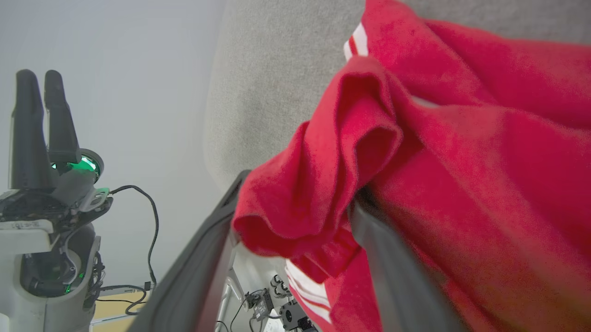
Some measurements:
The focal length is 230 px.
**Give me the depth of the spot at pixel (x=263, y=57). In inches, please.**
~9.3 inches

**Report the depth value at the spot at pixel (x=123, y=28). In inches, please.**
~19.8 inches

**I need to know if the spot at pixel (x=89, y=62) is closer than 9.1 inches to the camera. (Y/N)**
N

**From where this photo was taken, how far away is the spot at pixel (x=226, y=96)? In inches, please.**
~12.8 inches

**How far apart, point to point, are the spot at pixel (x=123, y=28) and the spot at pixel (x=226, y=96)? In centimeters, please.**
~40.8 centimeters

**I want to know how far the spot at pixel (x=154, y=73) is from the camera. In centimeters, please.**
~56.2 centimeters

